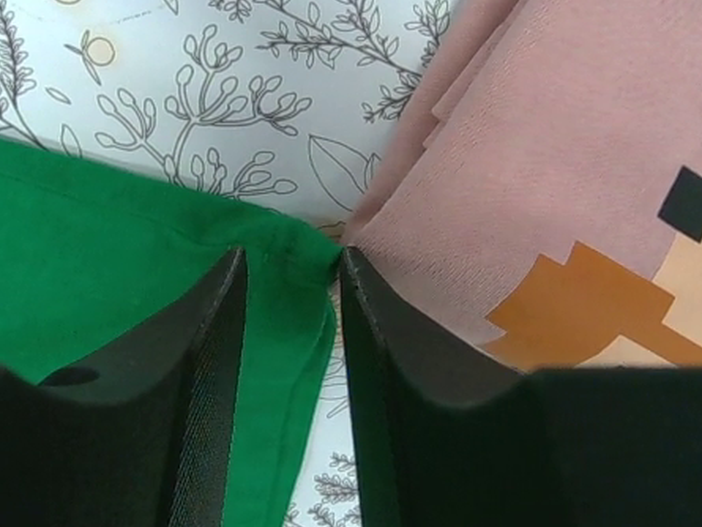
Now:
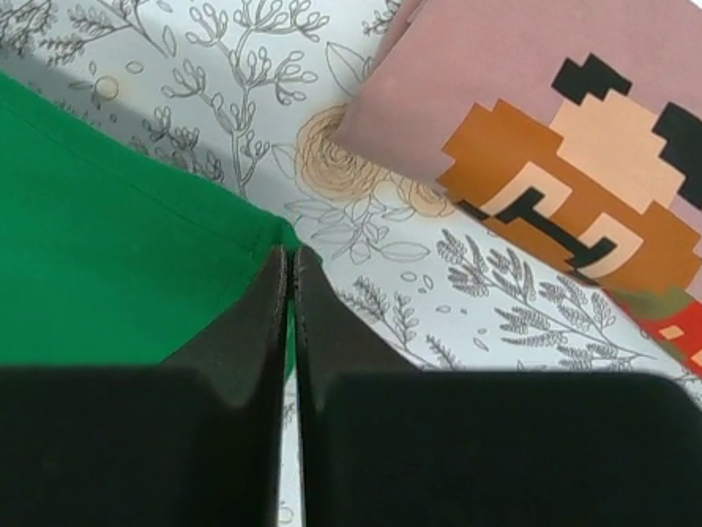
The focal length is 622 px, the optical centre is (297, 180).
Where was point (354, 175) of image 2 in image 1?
hidden
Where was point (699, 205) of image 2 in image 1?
out of view
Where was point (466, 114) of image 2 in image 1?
[526, 271]
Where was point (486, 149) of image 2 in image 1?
[555, 318]
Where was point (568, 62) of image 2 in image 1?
[685, 173]
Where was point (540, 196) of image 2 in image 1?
hidden
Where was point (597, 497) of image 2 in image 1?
on the gripper
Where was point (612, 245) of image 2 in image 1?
out of view
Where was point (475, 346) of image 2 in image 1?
hidden
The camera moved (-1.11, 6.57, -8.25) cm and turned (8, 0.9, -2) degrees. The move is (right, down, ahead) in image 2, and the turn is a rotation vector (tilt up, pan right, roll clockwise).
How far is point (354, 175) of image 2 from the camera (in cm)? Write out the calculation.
Match in image 1: hidden, so can't triangulate
Estimated depth ~ 25.4 cm
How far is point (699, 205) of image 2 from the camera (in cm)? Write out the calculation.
Match in image 1: out of view, so can't triangulate
Estimated depth ~ 23.1 cm
